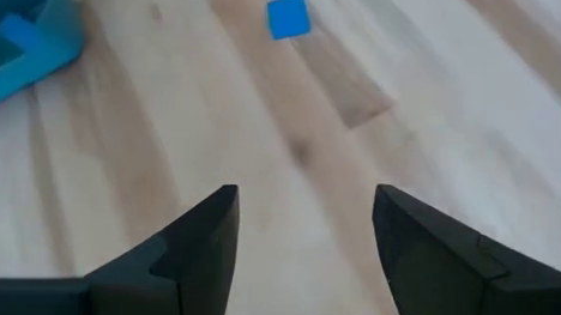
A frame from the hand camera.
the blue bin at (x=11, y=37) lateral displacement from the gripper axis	left 26 cm
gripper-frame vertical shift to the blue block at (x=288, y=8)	up 4 cm
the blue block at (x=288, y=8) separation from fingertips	24 cm
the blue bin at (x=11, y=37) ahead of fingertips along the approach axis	28 cm
